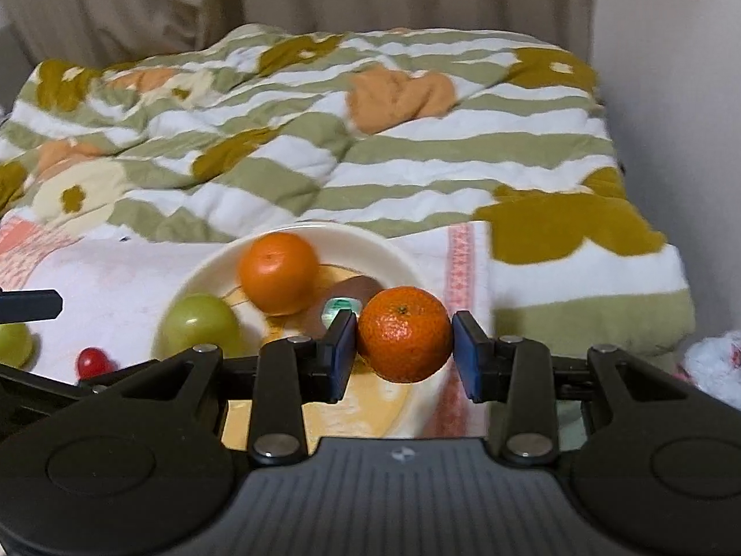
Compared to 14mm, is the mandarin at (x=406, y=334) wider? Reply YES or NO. YES
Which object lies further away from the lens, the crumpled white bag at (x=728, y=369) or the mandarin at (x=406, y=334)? the crumpled white bag
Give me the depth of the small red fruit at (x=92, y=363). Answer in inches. 9.9in
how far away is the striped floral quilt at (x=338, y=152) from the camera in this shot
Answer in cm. 76.0cm
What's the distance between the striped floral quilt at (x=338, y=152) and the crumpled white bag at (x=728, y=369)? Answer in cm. 73.3cm
